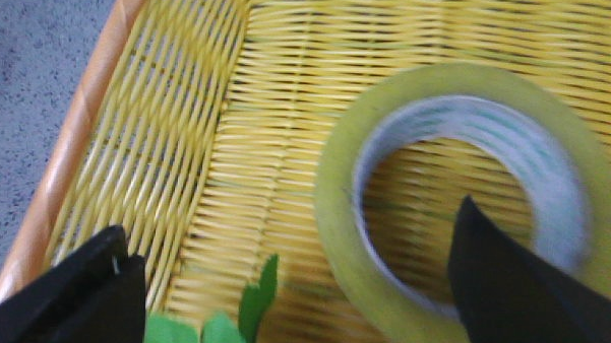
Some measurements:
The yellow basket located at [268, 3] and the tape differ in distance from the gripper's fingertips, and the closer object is the tape.
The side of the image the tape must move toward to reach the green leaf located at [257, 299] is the left.
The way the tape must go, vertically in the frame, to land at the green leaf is down.
